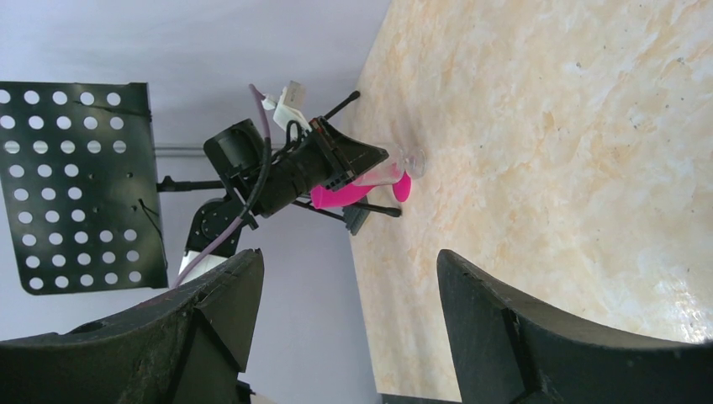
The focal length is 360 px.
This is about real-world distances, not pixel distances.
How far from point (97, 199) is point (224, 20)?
1.366 feet

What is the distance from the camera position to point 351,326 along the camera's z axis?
950 millimetres

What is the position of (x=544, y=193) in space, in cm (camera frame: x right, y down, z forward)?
(19.7, -1.2, 38.0)

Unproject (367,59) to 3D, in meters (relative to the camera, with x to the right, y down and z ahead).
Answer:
(0.023, -0.330, 0.825)

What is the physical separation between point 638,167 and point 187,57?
0.79 meters

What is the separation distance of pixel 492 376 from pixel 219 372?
0.240ft

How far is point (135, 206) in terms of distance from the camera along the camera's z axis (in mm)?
694

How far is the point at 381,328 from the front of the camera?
0.81 metres

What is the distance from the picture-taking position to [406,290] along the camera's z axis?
0.69 metres

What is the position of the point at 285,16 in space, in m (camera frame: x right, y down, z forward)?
(-0.138, -0.364, 0.700)

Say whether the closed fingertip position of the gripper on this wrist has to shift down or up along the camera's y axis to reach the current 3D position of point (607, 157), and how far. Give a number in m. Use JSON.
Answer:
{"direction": "up", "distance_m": 0.061}

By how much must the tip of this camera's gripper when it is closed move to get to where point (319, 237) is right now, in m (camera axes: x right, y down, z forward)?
(-0.102, 0.073, 0.876)

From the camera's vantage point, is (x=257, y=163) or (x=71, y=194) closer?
(x=257, y=163)

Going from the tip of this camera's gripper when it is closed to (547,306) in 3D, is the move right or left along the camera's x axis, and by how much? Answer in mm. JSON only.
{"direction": "right", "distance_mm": 51}

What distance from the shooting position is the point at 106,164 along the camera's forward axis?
0.67 metres

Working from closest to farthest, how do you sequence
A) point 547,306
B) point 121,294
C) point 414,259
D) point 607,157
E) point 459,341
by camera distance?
point 547,306, point 459,341, point 607,157, point 414,259, point 121,294

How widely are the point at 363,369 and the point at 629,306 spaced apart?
0.73m

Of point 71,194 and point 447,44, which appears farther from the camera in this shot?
point 71,194

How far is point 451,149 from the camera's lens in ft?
1.75

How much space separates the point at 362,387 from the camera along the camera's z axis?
0.90m

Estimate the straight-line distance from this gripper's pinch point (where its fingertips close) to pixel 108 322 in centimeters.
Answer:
8.8

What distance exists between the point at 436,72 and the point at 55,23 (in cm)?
66.5

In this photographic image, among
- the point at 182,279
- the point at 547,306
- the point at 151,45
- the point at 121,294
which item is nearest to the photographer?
the point at 547,306

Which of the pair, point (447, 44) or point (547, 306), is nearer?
point (547, 306)

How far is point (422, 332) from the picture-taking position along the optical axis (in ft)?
2.08

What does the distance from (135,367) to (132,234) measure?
755 millimetres

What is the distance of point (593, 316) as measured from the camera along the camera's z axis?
1.091ft
